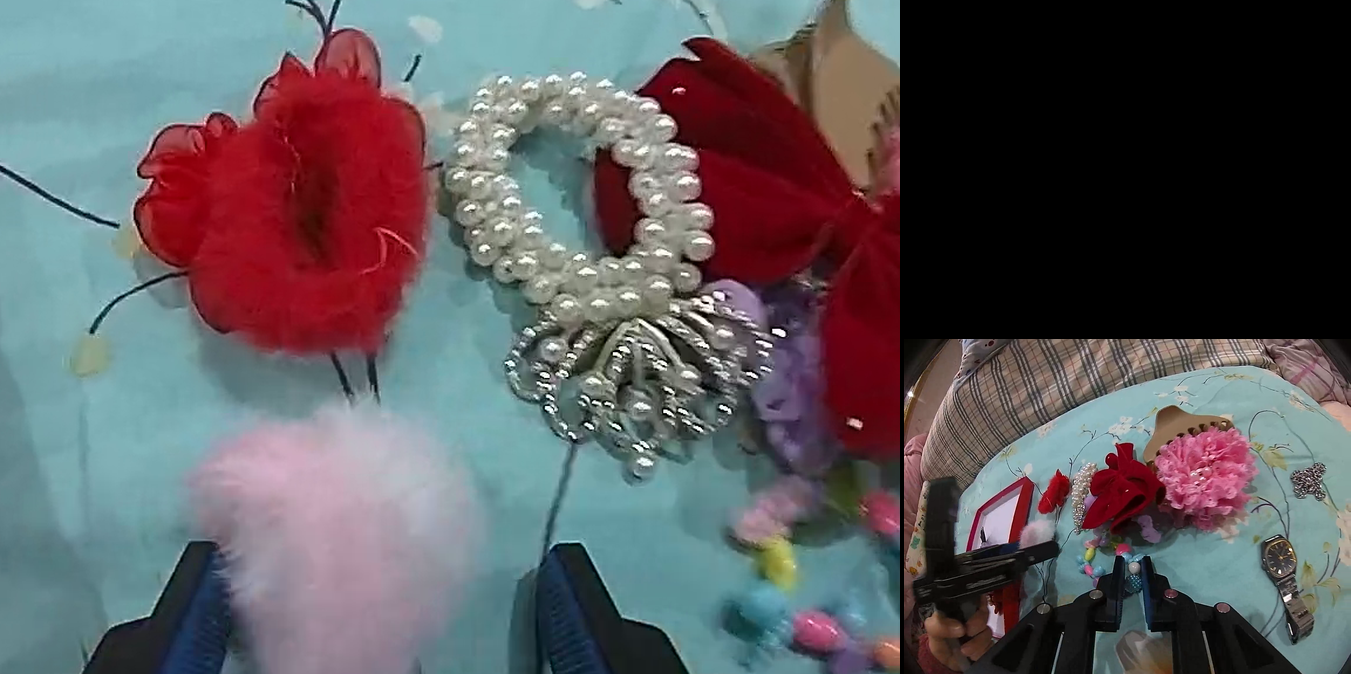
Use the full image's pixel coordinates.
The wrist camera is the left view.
The segment joining the red fluffy scrunchie at column 286, row 219 and the pink fluffy pompom at column 339, row 561 has a length of 5.9cm.
A gripper closing on the red fluffy scrunchie at column 286, row 219 needs an opening of about 4.9cm.
